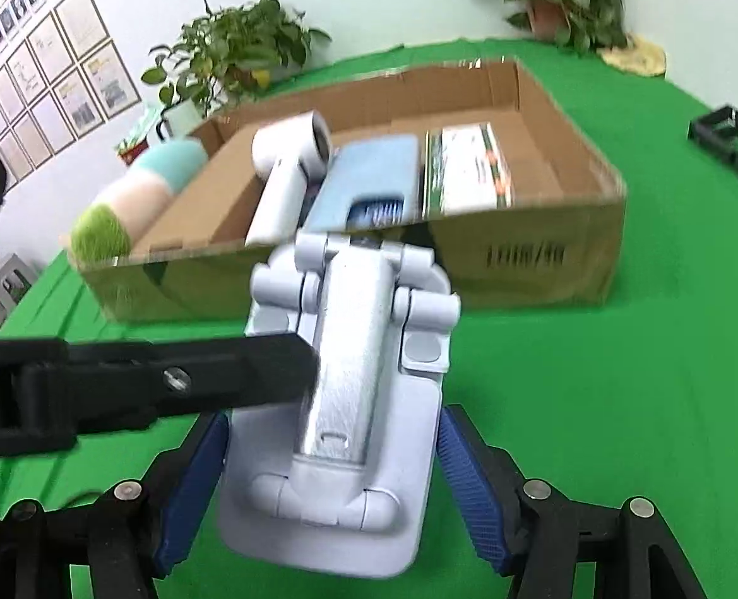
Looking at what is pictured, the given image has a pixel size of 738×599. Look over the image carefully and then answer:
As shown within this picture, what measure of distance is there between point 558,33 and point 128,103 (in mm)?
1658

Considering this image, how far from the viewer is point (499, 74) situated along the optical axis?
16.72 inches

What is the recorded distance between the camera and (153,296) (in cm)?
28.5

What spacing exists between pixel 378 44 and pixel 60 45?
4.912 ft

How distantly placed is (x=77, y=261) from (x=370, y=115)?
41.2 centimetres

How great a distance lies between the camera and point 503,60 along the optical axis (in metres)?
0.41

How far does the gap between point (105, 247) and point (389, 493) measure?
0.967 feet

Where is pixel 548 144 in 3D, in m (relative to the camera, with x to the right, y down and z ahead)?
(0.177, -0.150, 0.329)

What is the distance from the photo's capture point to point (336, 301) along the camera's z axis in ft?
0.40

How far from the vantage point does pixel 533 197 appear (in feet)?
1.01

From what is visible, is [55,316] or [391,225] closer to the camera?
[391,225]

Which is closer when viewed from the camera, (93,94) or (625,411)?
(625,411)

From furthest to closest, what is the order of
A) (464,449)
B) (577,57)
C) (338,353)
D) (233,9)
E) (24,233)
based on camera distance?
(24,233)
(233,9)
(577,57)
(338,353)
(464,449)

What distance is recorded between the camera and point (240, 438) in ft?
0.38

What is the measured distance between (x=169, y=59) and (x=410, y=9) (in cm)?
82.3

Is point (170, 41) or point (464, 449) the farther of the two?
point (170, 41)

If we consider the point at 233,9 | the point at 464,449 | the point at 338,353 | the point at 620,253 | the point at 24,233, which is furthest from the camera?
the point at 24,233

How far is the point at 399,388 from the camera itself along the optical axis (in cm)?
12.4

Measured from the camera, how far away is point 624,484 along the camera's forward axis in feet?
0.46

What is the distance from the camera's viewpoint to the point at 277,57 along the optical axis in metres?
0.89

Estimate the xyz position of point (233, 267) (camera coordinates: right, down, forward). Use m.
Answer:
(-0.088, -0.022, 0.245)

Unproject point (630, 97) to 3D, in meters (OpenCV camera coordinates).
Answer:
(0.457, -0.342, 0.486)

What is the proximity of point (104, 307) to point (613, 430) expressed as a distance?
411 mm
